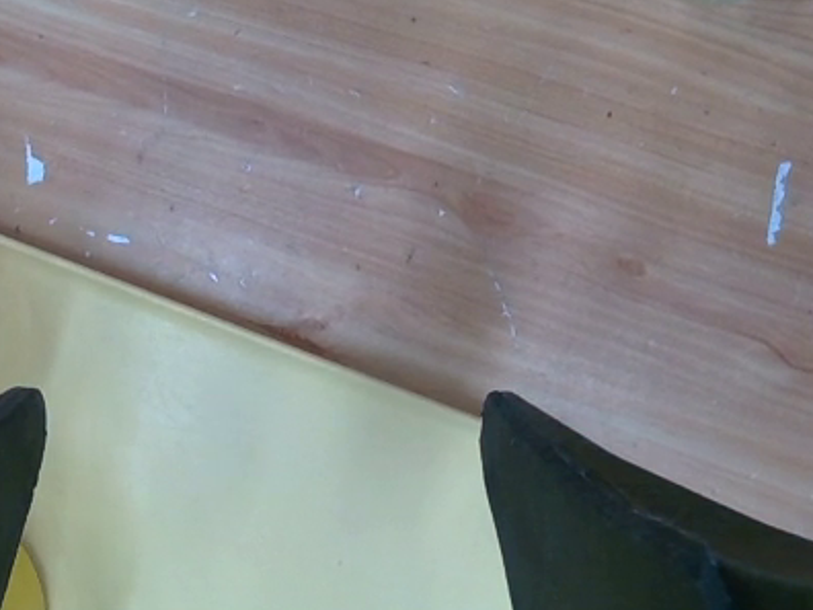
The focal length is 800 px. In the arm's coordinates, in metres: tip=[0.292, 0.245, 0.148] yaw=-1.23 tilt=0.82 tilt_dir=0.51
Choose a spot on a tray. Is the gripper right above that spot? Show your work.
Tray: at (261, 539)
Spot straight below the gripper: (343, 339)
Gap right in the picture ≈ -0.029 m
Gap up in the picture ≈ -0.073 m
Picture right, in the arm's axes = (cos(yaw), sin(yaw)) = (cos(-1.23), sin(-1.23)) = (0.334, -0.942)
Picture up, in the arm's axes = (-sin(yaw), cos(yaw)) = (0.942, 0.334)
Move = gap right × picture right + gap up × picture up = -0.029 × (0.334, -0.942) + (-0.073) × (0.942, 0.334) = (-0.078, 0.003) m
Target = tip + move = (0.292, 0.245) + (-0.078, 0.003) = (0.214, 0.248) m
Distance to move = √((-0.078)² + 0.003²) = 0.078 m
Lined up (within 0.02 m)? 0.078 ≥ 0.02, so no
